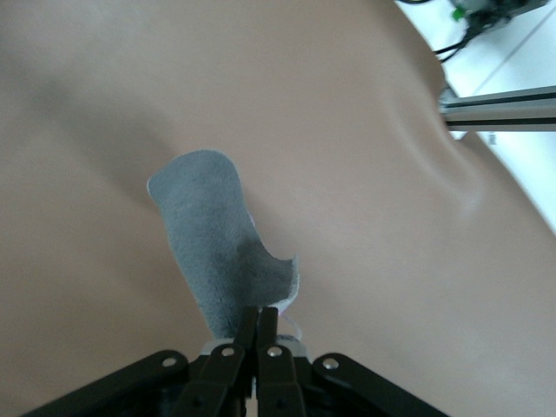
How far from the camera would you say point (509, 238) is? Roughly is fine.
about 64 cm

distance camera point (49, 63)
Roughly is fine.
about 42 cm

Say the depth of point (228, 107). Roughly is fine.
about 48 cm

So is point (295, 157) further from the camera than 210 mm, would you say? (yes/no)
yes

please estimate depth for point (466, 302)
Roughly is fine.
about 65 cm

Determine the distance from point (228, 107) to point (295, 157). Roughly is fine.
about 12 cm

